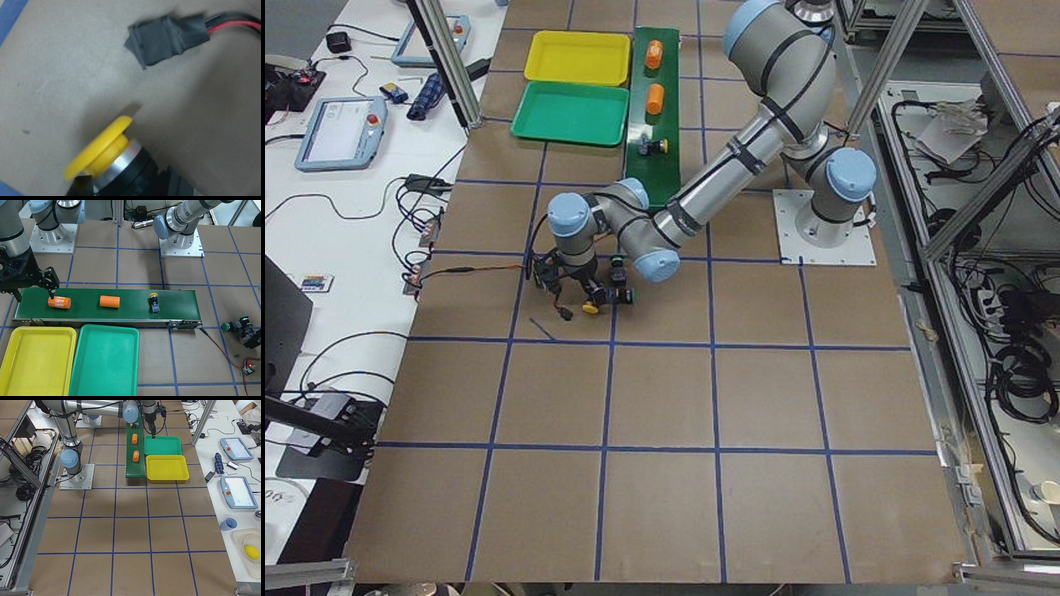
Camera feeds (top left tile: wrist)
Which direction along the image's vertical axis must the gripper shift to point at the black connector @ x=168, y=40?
up
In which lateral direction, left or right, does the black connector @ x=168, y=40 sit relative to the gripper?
left
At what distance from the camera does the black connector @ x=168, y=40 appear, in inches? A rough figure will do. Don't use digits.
six inches
